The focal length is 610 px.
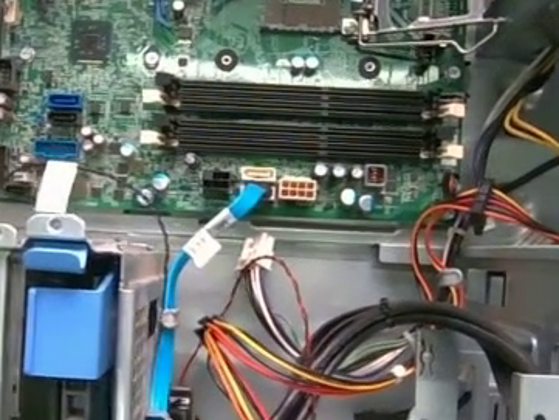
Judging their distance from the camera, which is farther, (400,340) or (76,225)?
(400,340)

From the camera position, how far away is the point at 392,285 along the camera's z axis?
0.33m

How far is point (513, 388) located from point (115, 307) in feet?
0.40

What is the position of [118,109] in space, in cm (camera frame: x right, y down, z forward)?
(-8.4, -5.3, 31.8)

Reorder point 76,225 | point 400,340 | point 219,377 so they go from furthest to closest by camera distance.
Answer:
1. point 400,340
2. point 219,377
3. point 76,225

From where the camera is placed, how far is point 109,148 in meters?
0.32

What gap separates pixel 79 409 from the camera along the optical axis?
0.18 m

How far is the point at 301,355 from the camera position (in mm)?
286

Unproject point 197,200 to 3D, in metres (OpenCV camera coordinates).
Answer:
(-0.043, -0.005, 0.318)

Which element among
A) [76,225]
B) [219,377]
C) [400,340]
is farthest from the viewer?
[400,340]

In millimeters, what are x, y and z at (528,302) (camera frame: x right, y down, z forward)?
(98, 37, 248)

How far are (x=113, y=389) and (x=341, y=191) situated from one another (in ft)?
0.57

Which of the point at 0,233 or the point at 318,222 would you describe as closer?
the point at 0,233

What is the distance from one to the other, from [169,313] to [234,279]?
0.07 metres

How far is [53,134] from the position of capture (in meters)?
0.31

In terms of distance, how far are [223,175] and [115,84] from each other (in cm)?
7.6

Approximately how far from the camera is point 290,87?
0.32m

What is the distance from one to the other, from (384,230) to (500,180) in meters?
0.07

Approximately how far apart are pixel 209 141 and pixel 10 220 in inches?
4.54

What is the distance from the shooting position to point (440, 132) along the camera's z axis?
31.0 cm

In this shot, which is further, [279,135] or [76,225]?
[279,135]

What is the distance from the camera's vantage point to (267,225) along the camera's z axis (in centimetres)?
32.9

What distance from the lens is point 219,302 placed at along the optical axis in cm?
32.4
